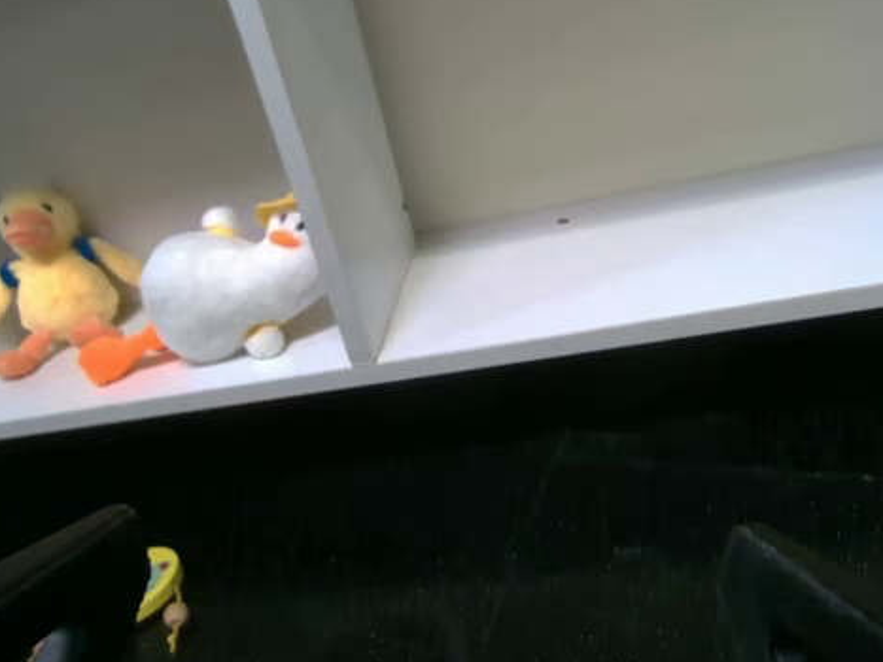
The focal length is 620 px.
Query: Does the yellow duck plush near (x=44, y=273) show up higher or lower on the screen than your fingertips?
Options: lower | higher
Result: higher
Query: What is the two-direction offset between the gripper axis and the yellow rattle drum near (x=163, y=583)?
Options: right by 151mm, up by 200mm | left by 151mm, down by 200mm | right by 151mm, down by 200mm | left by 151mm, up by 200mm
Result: left by 151mm, down by 200mm
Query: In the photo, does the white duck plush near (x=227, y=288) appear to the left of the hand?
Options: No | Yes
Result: Yes
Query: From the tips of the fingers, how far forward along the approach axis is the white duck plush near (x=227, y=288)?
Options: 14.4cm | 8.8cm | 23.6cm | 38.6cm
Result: 23.6cm
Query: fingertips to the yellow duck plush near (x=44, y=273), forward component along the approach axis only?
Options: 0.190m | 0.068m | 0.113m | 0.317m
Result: 0.317m
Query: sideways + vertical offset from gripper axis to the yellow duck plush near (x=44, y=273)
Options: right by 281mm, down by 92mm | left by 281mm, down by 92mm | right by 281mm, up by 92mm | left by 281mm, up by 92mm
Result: left by 281mm, down by 92mm
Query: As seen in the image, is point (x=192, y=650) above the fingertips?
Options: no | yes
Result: no
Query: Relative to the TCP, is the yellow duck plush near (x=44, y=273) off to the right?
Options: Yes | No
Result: No
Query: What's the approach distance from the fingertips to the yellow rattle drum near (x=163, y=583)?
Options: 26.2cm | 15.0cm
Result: 15.0cm
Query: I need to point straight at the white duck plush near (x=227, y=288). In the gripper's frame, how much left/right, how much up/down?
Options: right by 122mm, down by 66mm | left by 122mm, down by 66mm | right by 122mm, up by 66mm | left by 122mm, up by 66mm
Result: left by 122mm, down by 66mm
